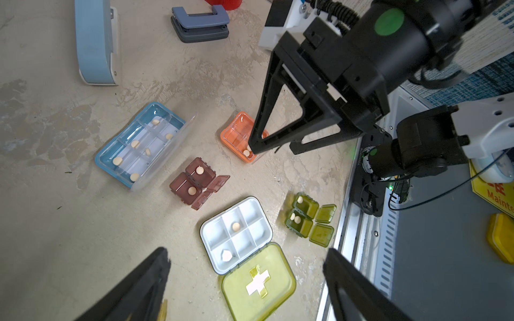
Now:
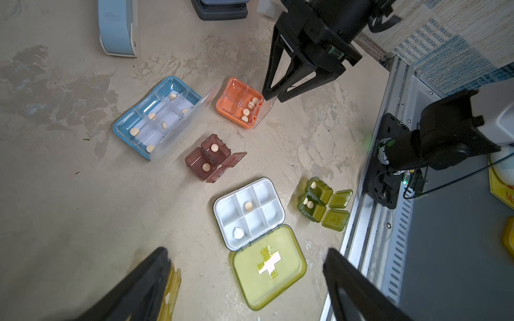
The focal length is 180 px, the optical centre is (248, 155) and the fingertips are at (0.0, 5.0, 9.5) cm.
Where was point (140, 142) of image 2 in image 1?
[124, 171]
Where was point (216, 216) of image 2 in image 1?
[204, 239]
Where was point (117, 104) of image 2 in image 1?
[100, 133]
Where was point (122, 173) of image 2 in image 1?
[106, 204]
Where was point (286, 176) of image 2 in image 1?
[273, 193]
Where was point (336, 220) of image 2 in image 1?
[322, 236]
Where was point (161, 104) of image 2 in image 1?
[144, 131]
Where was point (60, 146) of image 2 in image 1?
[41, 181]
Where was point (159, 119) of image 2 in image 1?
[143, 146]
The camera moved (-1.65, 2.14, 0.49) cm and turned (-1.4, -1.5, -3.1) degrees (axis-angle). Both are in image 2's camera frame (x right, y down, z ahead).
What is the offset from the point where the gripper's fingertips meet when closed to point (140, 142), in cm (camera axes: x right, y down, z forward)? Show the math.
Match in image 1: (124, 171)
Lens distortion: small, but non-square pixels can throw off triangulation
Depth ~ 23.5 cm
Right of the camera = (x - centre x) * depth / focal length = (140 - 248) * 23.5 / 180 = -14.1 cm
Down from the camera = (y - centre y) * depth / focal length = (142 - 155) * 23.5 / 180 = -1.7 cm
Offset = (right, down, depth) - fingertips = (-14.1, -1.7, 23.5) - (0.0, 5.0, 9.5) = (-14.1, -6.7, 14.0) cm
Between the fingers? no
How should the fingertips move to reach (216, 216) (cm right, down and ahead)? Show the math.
Match in image 1: (204, 239)
Lens distortion: small
With the camera's turn undone = (204, 239) rotated by (1.4, 1.5, 3.1) degrees = (205, 231)
Disparity in y = 231 - 216 = 15 px
Pixels from centre = 231 - 155 = 76 px
Depth = (focal length * move down - pixels from centre * move ahead) / disparity = (180 * 2.14 - 76 * 0.49) / 15 = (385.2 - 37.24) / 15 = 347.96 / 15 = 23.2 cm
Right of the camera ~ -4.1 cm
Down from the camera ~ 7.3 cm
Offset = (right, down, depth) - fingertips = (-4.1, 7.3, 23.2) - (0.0, 5.0, 9.5) = (-4.1, 2.3, 13.7) cm
Between the fingers? no
